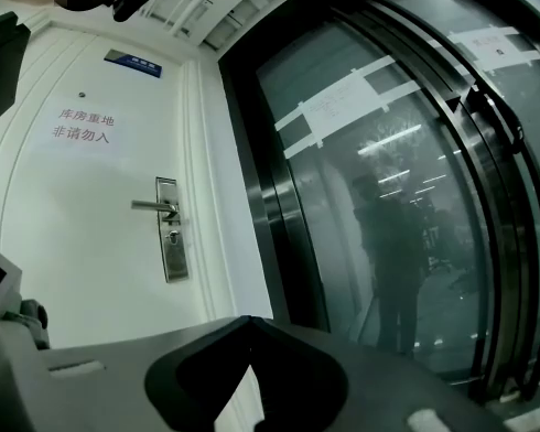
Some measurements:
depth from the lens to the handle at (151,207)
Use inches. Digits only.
14.7
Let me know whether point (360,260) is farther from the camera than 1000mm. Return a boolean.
False
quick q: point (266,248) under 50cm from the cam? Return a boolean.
False
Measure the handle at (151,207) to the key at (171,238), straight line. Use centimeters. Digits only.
11.1
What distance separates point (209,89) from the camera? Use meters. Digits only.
0.801
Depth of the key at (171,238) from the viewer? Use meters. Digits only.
0.436
